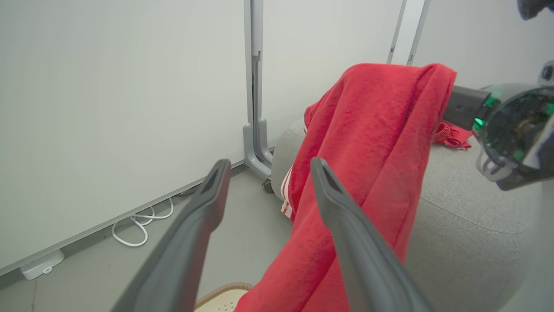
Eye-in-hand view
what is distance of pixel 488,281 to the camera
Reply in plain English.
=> Pixel 488,281 appears at a camera distance of 30.1 centimeters.
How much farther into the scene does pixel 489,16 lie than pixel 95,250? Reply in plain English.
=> Subtracting the depth of pixel 95,250 from that of pixel 489,16 gives 34.5 centimeters.
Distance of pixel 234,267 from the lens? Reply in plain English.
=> Pixel 234,267 is at a depth of 59.1 centimeters.
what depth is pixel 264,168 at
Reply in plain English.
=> Pixel 264,168 sits 87.9 centimeters from the camera.
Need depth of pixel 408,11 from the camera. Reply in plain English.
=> Pixel 408,11 has a depth from the camera of 123.4 centimeters.
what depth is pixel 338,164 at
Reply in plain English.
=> Looking through the camera, pixel 338,164 is about 16.6 centimeters away.
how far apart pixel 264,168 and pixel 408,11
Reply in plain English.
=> The distance separating pixel 264,168 and pixel 408,11 is roughly 129.0 centimeters.
